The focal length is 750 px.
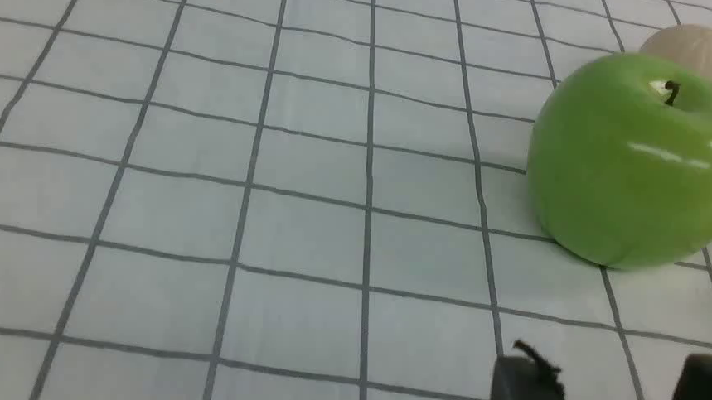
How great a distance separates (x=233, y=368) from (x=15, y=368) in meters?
0.06

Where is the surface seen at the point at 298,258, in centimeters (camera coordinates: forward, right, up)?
(26.6, -2.0, -2.1)

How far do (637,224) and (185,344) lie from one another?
16.0cm

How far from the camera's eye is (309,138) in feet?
1.03

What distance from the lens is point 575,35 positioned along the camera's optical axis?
0.43 meters

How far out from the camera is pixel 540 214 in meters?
0.30

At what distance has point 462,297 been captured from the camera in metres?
0.27

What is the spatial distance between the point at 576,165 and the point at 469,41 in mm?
152

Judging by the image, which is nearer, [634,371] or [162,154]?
[634,371]

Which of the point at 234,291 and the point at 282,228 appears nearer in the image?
the point at 234,291

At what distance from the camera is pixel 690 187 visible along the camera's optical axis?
25.7 centimetres

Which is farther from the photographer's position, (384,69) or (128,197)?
(384,69)

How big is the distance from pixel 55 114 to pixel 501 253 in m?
0.18

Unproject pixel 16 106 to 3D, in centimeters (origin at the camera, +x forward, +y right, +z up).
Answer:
(28.8, -13.2, 3.7)

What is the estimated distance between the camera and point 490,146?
13.37 inches

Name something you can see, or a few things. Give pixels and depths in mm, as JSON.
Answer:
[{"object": "green apple", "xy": [638, 162], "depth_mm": 257}]

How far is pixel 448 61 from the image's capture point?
383 millimetres

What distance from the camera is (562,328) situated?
0.895 ft
